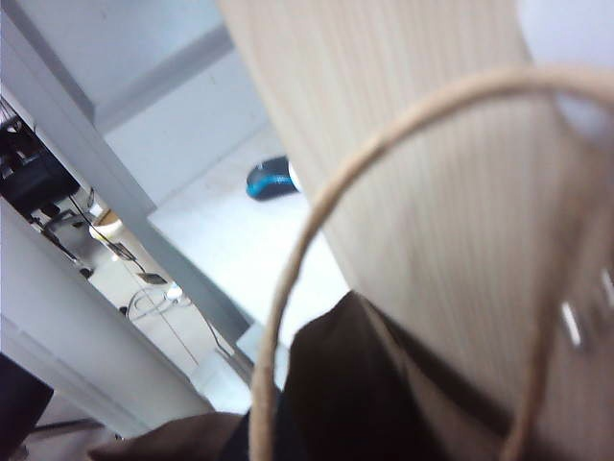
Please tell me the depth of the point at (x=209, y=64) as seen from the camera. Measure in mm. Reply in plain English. From the viewpoint of this photo, the point at (x=209, y=64) is 620 millimeters away.
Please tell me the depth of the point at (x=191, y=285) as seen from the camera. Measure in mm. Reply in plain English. From the viewpoint of this photo, the point at (x=191, y=285) is 737 millimeters away.
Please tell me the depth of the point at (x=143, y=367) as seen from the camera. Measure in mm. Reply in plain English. From the viewpoint of this photo, the point at (x=143, y=367) is 755 millimeters away.
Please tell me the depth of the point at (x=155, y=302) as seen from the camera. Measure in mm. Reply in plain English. From the viewpoint of this photo, the point at (x=155, y=302) is 1772 millimeters away.
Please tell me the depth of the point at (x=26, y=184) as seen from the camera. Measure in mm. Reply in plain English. From the viewpoint of this photo, the point at (x=26, y=184) is 1836 millimeters away.
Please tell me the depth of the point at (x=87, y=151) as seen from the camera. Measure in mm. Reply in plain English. From the viewpoint of this photo, the point at (x=87, y=151) is 581 millimeters away.
